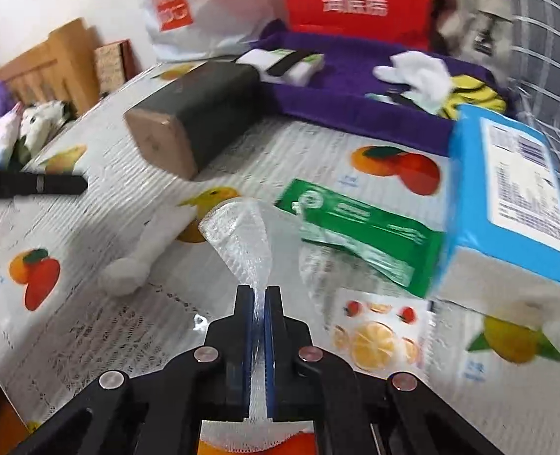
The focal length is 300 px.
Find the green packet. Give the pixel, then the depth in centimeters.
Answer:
[365, 237], 20.2 centimeters

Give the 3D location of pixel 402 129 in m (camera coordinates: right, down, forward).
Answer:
(0.116, -0.090, 0.257)

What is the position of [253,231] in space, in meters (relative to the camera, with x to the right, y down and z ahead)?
(-0.012, 0.002, 0.139)

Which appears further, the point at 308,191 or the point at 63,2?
the point at 63,2

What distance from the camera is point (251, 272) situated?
133mm

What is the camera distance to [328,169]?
0.255 metres

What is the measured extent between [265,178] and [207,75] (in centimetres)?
12.3

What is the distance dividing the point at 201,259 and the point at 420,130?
0.727 ft

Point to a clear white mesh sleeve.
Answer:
(240, 237)

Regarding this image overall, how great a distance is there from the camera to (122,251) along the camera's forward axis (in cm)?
21.5

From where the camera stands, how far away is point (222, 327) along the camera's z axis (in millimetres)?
94

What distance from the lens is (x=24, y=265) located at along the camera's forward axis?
21.2cm

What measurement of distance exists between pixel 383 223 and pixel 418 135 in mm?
109

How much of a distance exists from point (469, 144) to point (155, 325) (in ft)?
0.795

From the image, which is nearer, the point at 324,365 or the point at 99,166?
the point at 324,365

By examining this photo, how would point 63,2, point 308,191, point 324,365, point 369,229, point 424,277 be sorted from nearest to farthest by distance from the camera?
point 324,365, point 424,277, point 369,229, point 308,191, point 63,2

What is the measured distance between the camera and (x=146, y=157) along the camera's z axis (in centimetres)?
27.9

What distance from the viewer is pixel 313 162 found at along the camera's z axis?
262mm

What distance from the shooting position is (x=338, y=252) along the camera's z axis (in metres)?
0.200
